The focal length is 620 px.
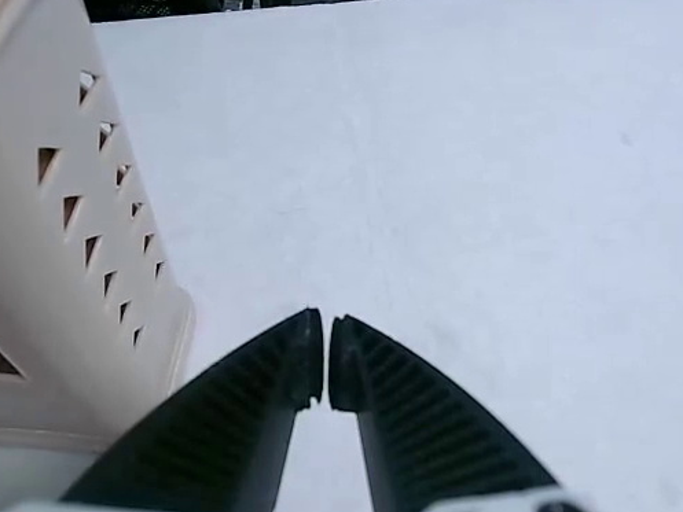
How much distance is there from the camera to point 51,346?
0.17m

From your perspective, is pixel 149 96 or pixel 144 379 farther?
pixel 149 96

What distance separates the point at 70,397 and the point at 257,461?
0.12 m

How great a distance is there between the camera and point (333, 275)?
0.27 metres

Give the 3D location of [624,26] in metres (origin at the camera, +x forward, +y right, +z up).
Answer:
(0.373, 0.174, 0.141)

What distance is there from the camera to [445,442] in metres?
0.10

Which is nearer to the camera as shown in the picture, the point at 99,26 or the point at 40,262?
the point at 40,262

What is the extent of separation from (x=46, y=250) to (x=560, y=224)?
0.722 ft

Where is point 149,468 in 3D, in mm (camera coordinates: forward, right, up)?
(89, -27, -30)

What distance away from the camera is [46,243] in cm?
14.3

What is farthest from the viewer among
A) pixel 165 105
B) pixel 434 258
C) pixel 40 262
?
pixel 165 105

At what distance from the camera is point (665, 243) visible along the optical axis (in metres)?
0.28

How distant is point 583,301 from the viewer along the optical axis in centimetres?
26.0

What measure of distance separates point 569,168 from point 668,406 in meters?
0.13

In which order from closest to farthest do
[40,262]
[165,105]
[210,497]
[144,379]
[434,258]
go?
1. [210,497]
2. [40,262]
3. [144,379]
4. [434,258]
5. [165,105]

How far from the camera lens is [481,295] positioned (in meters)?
0.26

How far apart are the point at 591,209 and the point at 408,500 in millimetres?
239

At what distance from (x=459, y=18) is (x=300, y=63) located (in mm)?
106

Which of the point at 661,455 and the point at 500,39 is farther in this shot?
the point at 500,39

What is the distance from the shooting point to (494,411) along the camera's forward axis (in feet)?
0.76

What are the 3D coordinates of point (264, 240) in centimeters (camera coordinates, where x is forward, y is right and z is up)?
(28.2, -3.5, 0.7)

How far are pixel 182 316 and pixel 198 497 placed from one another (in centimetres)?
17.2

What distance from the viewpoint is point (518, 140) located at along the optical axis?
318mm
